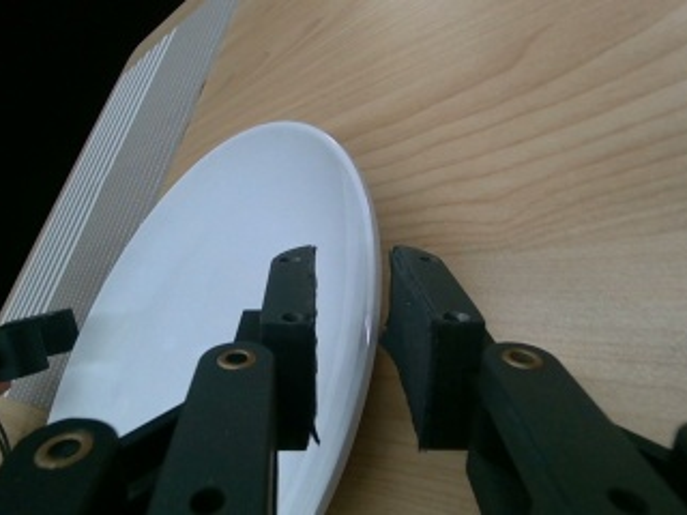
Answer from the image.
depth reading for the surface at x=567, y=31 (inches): 6
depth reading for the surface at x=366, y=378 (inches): 4
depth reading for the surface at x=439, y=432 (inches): 3
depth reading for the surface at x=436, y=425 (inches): 3
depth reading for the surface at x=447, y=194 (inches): 6
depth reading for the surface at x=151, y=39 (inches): 25
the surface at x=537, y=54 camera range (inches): 6
